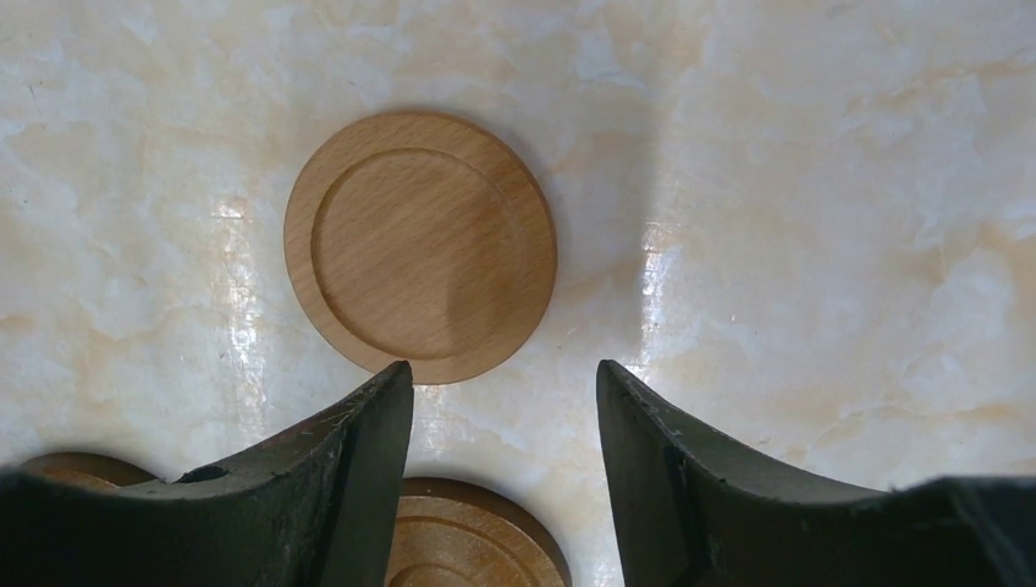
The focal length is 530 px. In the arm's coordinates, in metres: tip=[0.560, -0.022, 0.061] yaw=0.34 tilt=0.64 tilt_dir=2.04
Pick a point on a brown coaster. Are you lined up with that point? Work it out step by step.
Brown coaster: at (422, 243)
Spot straight below the gripper: (513, 339)
Error right in the picture ≈ -0.029 m
Error up in the picture ≈ 0.032 m
Picture right, in the arm's axes = (cos(yaw), sin(yaw)) = (cos(0.34), sin(0.34)) = (0.943, 0.333)
Picture up, in the arm's axes = (-sin(yaw), cos(yaw)) = (-0.333, 0.943)
Move = error right · picture right + error up · picture up = -0.029 · (0.943, 0.333) + 0.032 · (-0.333, 0.943) = (-0.038, 0.021) m
Goal = tip + move = (0.560, -0.022) + (-0.038, 0.021) = (0.522, -0.001) m
Distance to move = √((-0.038)² + 0.021²) = 0.043 m
Lined up (within 0.02 m)? 0.043 ≥ 0.02, so no
